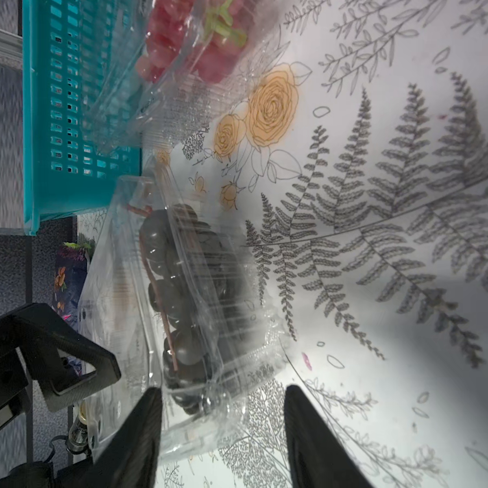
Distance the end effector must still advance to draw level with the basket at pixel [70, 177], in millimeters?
about 193 millimeters
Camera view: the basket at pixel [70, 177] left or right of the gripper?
left
